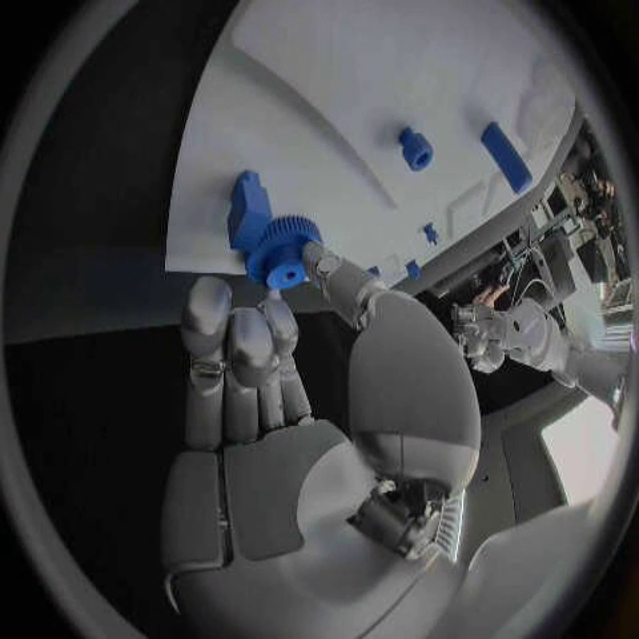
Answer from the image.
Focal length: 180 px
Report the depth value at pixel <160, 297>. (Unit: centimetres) 12.9 centimetres.
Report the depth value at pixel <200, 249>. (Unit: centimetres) 10.2 centimetres.
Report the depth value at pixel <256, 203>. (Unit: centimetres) 6.8 centimetres.
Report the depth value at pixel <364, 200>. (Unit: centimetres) 11.9 centimetres.
